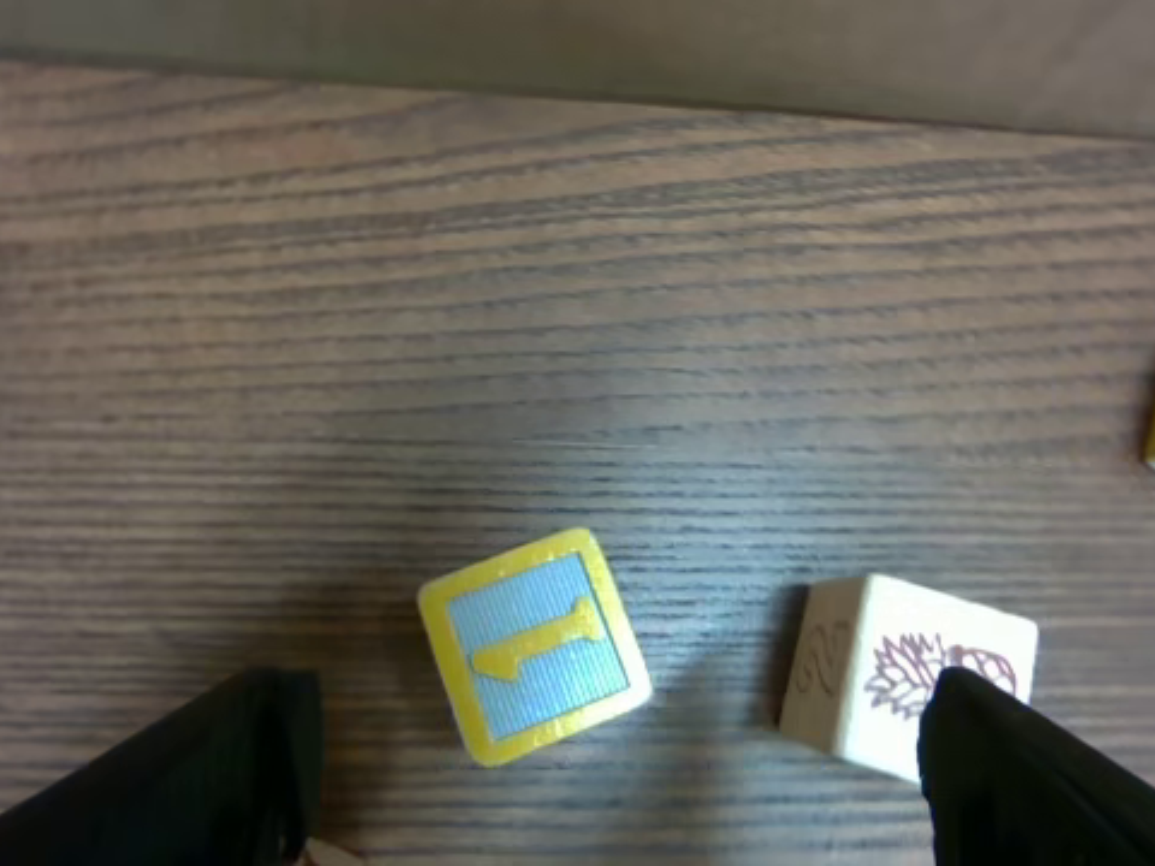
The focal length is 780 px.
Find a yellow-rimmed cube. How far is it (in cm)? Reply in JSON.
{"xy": [545, 672], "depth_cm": 12.2}
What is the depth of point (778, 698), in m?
0.15
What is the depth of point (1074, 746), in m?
0.07
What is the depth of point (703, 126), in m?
0.19
